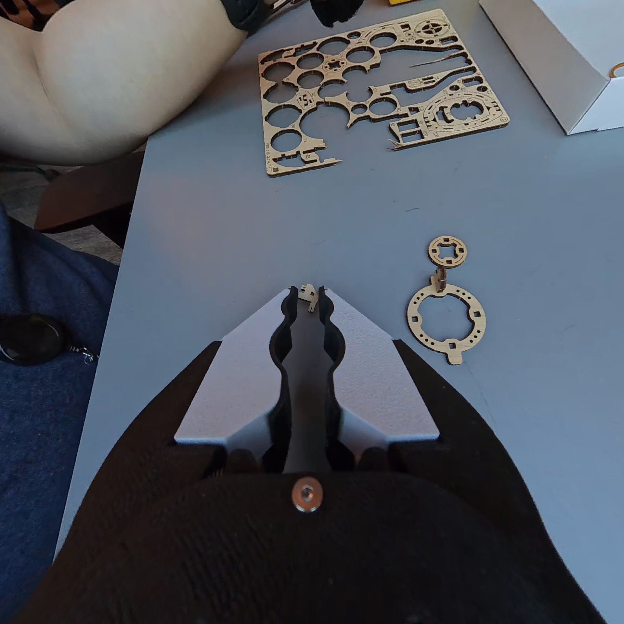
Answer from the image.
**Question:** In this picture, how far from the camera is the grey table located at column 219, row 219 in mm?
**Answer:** 199

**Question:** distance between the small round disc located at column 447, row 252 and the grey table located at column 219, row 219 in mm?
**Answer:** 163

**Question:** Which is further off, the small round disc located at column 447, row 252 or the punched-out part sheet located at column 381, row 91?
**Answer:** punched-out part sheet

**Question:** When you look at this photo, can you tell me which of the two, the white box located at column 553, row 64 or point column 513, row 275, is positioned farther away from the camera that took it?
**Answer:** white box located at column 553, row 64

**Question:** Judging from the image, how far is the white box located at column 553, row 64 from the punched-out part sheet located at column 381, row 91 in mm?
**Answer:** 115

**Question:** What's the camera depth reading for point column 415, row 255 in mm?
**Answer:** 166

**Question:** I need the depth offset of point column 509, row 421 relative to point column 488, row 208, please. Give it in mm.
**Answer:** -43

